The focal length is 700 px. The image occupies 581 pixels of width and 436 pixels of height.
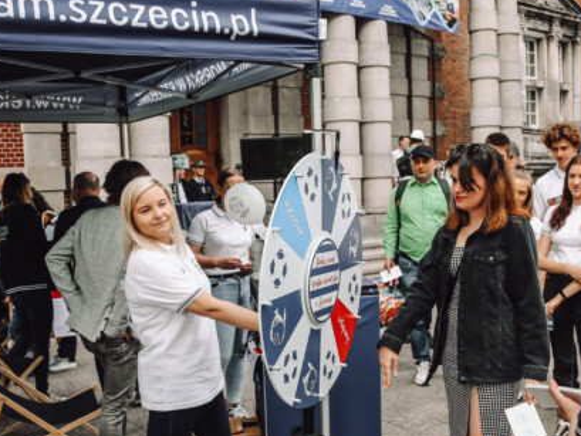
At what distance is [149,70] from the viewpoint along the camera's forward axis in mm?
5927

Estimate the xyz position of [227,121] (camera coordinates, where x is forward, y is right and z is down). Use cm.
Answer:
(1361, -120, -186)

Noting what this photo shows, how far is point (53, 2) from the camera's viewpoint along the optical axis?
3.12 m

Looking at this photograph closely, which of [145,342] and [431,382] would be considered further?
[431,382]

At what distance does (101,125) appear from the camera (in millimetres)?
10228

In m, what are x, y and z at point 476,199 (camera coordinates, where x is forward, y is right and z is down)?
(2.84, 0.76, -0.07)

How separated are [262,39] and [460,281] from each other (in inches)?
63.9

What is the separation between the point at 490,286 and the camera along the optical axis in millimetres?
2804

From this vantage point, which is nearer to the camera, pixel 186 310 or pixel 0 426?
pixel 186 310

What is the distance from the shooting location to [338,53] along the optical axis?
12.7 m

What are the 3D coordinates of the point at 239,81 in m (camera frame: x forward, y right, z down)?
(5.22, -0.38, -1.00)

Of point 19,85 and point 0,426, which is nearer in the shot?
point 0,426

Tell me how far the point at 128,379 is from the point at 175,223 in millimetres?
1327

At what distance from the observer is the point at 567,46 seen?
21.5 meters

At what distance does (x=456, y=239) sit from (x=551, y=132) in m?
2.36

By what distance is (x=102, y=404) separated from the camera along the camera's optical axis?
401 cm

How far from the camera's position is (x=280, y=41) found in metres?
3.64

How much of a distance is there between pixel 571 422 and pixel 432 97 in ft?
54.6

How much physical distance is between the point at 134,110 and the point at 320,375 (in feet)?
15.8

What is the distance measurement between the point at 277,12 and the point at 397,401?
10.4 feet

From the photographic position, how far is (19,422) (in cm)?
484

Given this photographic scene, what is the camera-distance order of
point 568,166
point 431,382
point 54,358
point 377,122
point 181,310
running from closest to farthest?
point 181,310 < point 568,166 < point 431,382 < point 54,358 < point 377,122

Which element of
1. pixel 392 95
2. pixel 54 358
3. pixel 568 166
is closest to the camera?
pixel 568 166
